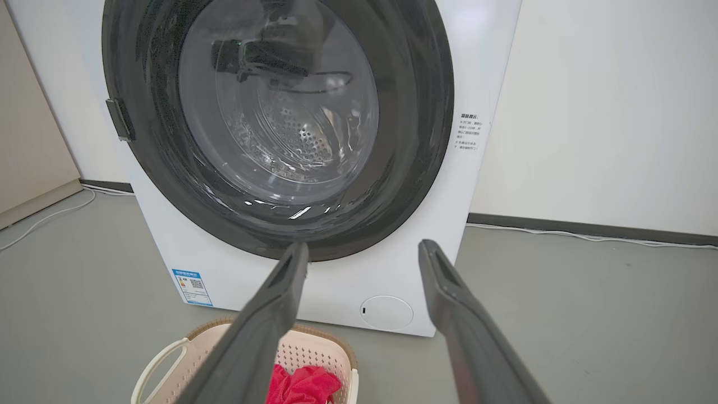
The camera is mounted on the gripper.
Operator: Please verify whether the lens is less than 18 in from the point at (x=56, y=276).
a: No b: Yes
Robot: a
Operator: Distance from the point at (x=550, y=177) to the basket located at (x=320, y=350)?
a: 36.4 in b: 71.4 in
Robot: a
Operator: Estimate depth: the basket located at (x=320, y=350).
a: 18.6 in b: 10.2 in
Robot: a
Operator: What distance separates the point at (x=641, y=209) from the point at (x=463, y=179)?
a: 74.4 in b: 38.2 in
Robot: b
